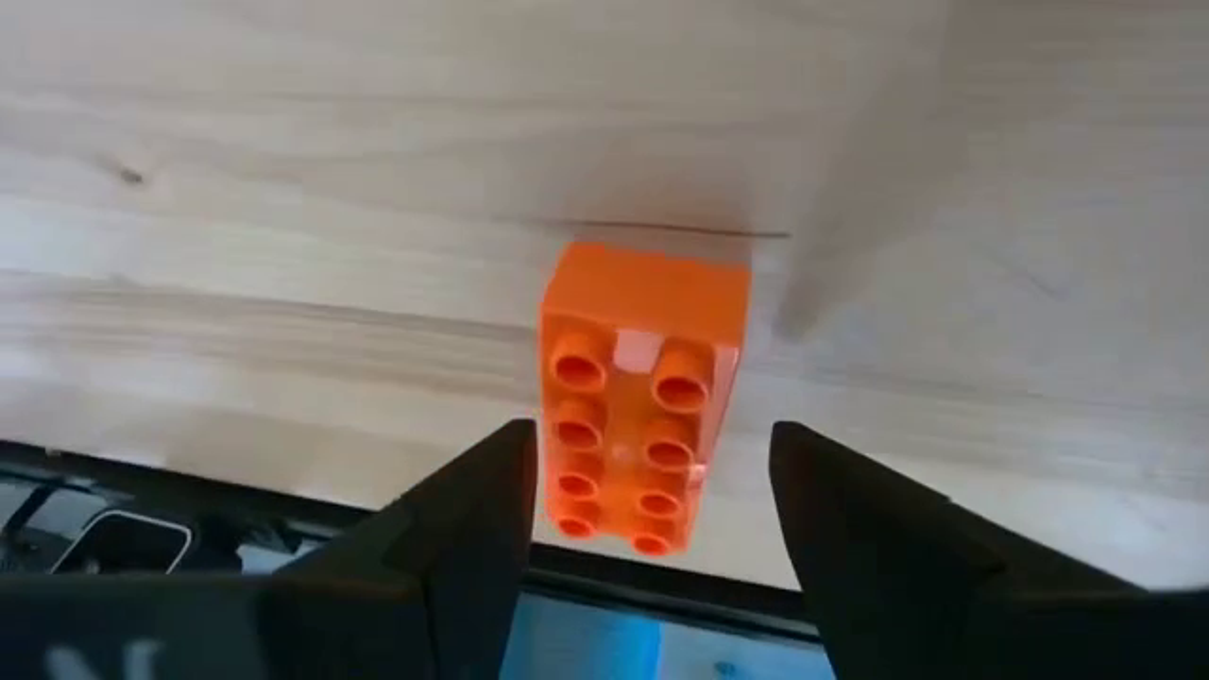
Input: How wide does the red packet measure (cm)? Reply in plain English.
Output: I can't see the red packet here.
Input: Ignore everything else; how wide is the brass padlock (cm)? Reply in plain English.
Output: I don't see the brass padlock anywhere in the frame.
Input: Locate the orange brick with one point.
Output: <643, 395>
